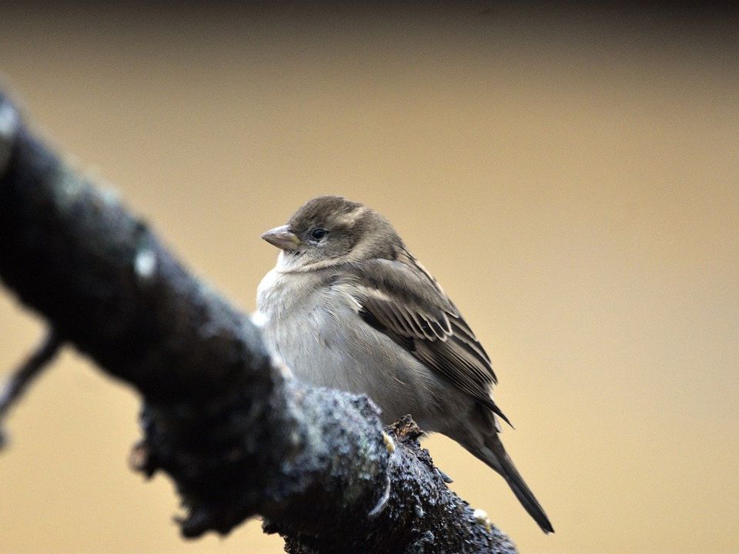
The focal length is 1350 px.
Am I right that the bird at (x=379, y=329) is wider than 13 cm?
nope
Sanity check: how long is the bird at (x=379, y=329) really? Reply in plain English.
I'd say 13.5 cm.
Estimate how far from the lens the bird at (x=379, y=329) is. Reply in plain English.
Approximately 43.9 cm.
